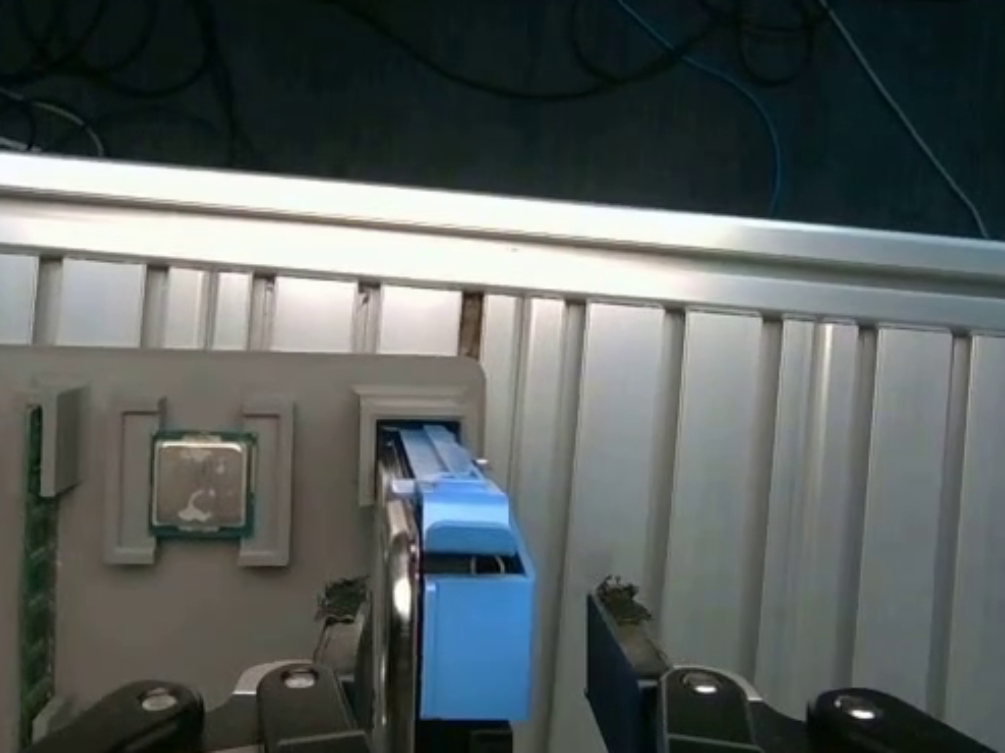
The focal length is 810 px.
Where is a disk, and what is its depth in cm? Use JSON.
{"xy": [452, 511], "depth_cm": 14.7}
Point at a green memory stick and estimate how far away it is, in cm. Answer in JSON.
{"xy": [35, 564], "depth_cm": 26.9}
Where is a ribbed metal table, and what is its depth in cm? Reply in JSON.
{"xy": [778, 460], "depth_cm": 31.3}
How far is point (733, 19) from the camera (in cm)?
113.4
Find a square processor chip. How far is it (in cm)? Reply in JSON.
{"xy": [202, 483], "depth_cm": 27.9}
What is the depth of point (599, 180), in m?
1.12
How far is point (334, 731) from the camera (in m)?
0.10
